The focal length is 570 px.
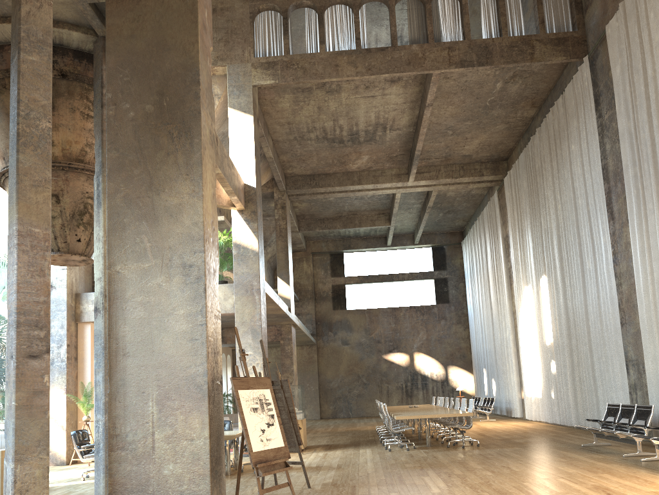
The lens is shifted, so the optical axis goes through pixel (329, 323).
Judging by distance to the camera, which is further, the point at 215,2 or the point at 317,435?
the point at 317,435

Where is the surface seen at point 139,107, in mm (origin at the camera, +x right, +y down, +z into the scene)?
(-2138, -2435, 6380)

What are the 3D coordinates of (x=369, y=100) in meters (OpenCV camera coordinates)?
(1.11, -6.25, 15.81)

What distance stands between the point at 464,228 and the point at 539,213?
40.7ft

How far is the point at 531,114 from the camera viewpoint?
17.1 m

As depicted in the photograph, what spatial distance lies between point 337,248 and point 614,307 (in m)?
18.8

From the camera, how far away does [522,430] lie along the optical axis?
1592cm

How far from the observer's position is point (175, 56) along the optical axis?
643 centimetres

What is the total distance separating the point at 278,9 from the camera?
14.0 metres

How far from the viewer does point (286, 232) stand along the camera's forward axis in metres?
20.7

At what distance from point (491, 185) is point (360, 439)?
11529 millimetres

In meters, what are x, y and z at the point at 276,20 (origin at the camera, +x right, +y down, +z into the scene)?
(-1.33, -7.60, 14.18)

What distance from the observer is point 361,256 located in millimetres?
58838

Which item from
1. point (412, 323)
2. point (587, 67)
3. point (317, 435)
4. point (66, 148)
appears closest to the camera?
point (66, 148)

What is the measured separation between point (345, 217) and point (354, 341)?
22.3ft

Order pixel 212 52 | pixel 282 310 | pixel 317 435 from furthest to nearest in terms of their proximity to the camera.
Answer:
1. pixel 317 435
2. pixel 282 310
3. pixel 212 52

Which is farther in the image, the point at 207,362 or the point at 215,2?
the point at 215,2

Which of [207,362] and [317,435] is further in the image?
[317,435]

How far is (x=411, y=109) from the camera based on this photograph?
53.9 feet

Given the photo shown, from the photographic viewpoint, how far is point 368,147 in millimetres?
18893

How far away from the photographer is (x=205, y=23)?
677cm

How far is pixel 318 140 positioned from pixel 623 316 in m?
10.6

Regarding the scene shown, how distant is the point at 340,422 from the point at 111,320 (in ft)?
64.8
